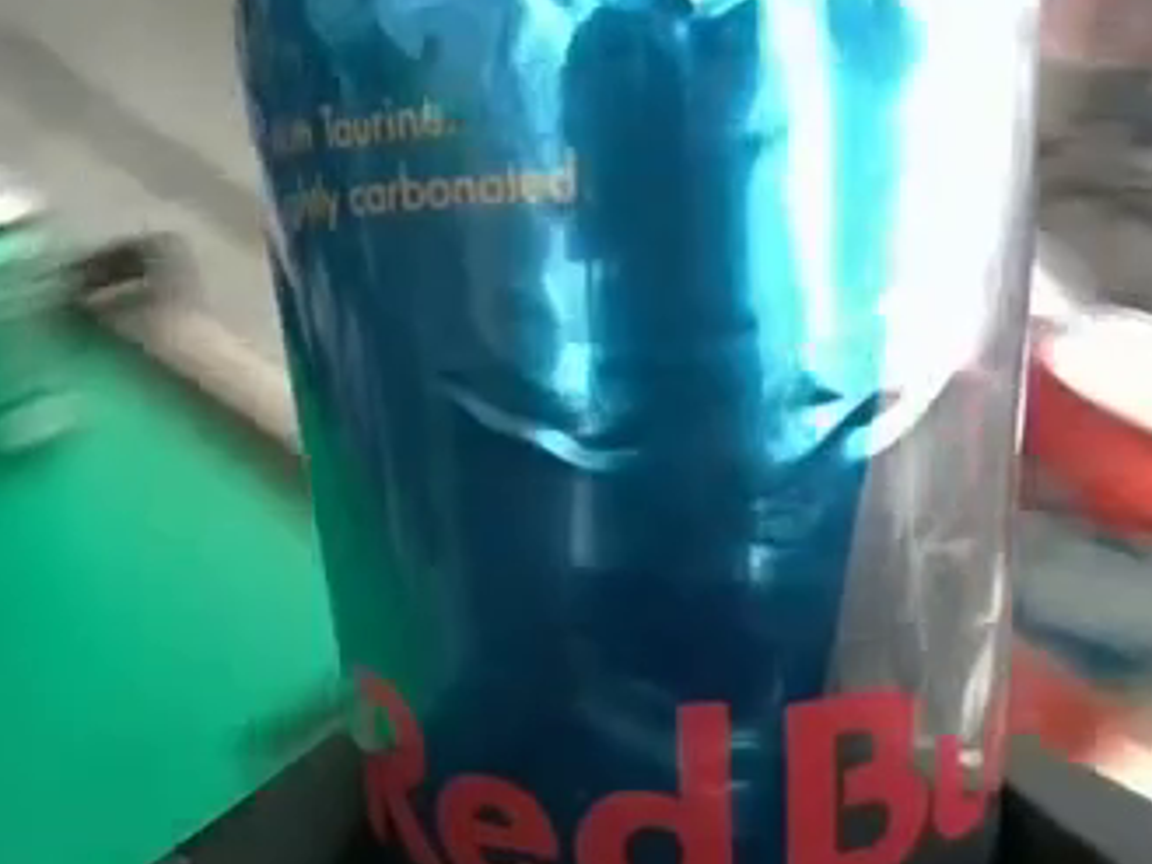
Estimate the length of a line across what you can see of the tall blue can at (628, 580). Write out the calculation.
Actual size ~ 4.4 cm
Opposite edges: (330, 580), (1006, 580)
Size in the image = 1006 - 330 = 676 px
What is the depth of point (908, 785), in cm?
7.3
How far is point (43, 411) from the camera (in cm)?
54.8
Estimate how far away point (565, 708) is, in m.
0.068
